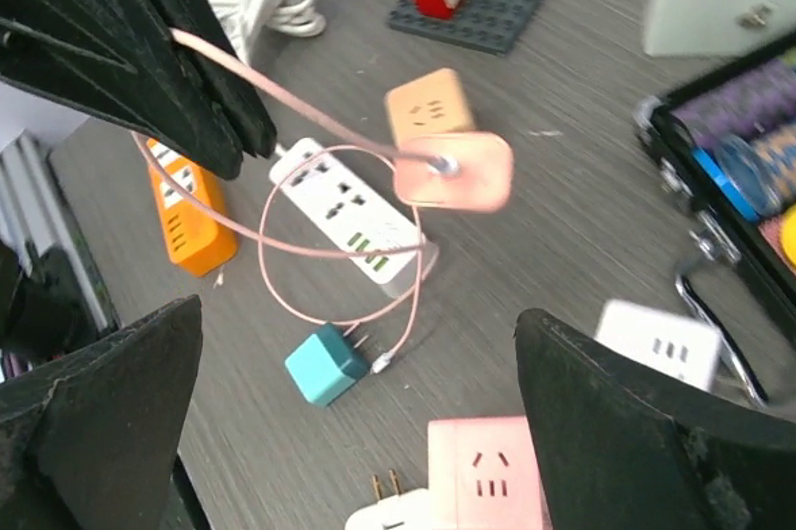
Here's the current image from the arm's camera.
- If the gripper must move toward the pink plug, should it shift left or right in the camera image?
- Right.
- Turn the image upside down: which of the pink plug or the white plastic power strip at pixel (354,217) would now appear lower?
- The white plastic power strip.
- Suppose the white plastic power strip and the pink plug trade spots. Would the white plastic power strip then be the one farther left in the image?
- No.
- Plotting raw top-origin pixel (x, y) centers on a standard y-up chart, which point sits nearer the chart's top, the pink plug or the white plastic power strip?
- The pink plug.
